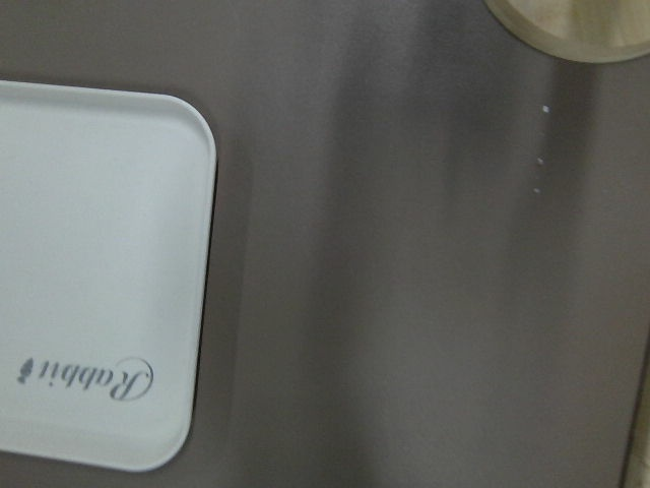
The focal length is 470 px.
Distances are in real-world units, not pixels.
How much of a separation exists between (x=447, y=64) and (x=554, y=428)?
22.5 cm

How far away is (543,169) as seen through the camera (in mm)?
276

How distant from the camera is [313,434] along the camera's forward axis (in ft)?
0.96

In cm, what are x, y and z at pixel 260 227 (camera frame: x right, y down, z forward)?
(-4.1, -0.9, 29.1)

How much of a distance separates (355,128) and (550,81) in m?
0.12

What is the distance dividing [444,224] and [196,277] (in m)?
0.16

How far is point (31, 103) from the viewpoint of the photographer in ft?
0.99

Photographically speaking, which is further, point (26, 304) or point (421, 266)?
point (26, 304)

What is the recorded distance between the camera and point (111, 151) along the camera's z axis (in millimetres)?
297

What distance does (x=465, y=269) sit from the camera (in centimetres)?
28.1

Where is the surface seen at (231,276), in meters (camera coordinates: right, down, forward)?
(-0.060, 0.021, 0.294)

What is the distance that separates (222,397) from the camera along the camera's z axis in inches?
11.66

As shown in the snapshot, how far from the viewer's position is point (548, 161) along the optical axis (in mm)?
276

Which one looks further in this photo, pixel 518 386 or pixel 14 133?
pixel 14 133

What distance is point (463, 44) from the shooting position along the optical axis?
27.8 centimetres

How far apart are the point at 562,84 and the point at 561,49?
2.0 centimetres

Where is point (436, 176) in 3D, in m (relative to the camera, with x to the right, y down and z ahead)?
(0.066, -0.040, 0.281)

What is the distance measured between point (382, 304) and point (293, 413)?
0.289 ft

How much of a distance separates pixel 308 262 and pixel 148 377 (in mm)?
126

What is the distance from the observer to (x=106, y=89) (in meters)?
0.29

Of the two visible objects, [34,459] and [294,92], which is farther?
[34,459]
